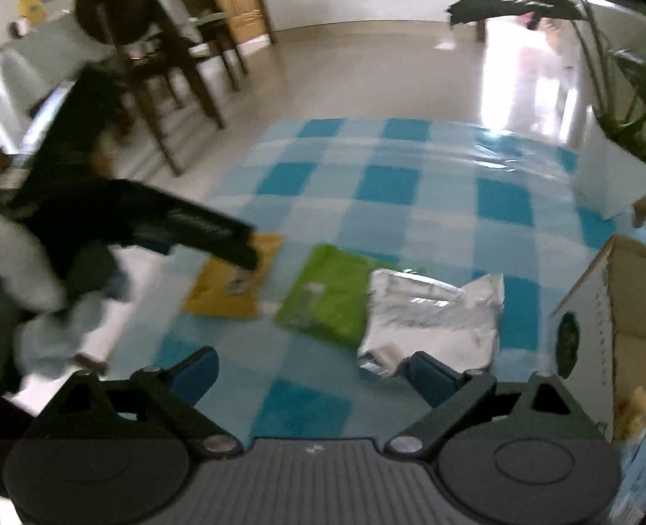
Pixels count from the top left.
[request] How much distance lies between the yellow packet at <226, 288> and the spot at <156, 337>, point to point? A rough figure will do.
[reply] 8cm.
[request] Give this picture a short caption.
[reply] Robot grippers over a checked tablecloth
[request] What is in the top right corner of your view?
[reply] It's a leafy green plant in a white pot.
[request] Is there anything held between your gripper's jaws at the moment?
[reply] No, my gripper's jaws are open and holding nothing.
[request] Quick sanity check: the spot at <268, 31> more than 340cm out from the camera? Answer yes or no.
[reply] No.
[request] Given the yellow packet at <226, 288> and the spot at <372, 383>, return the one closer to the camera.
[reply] The spot at <372, 383>.
